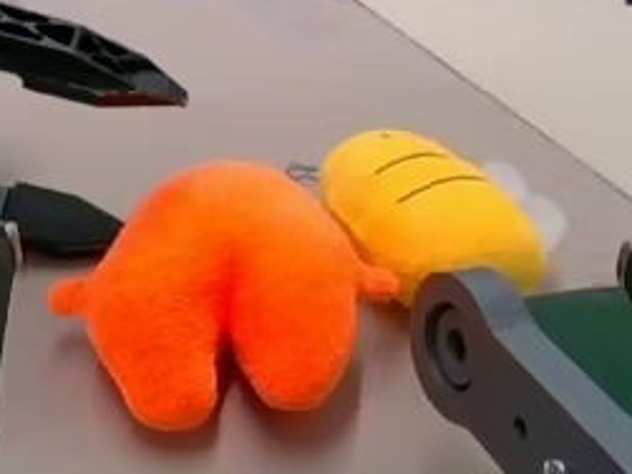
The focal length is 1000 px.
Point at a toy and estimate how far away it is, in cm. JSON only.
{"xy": [232, 260], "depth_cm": 31.3}
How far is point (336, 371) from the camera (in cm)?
29.9
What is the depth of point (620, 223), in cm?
45.7
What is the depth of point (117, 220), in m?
0.375
